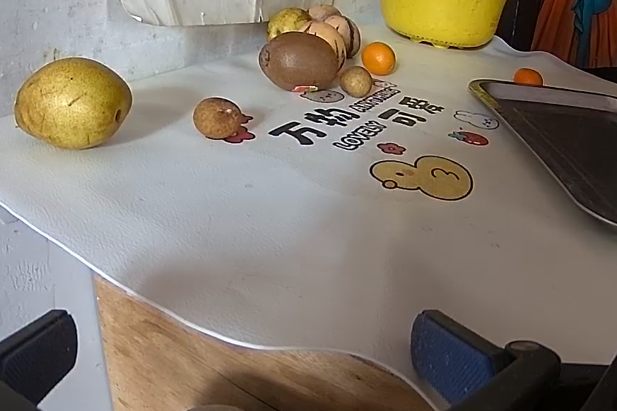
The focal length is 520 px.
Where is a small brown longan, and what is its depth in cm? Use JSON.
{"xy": [215, 117], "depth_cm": 31.9}
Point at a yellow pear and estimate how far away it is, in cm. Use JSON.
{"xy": [71, 112], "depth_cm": 27.1}
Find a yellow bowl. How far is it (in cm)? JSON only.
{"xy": [440, 6], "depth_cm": 61.1}
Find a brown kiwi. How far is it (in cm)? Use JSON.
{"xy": [299, 61], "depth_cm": 40.9}
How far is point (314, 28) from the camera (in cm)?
46.4
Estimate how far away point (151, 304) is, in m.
0.191
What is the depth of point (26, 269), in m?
0.403
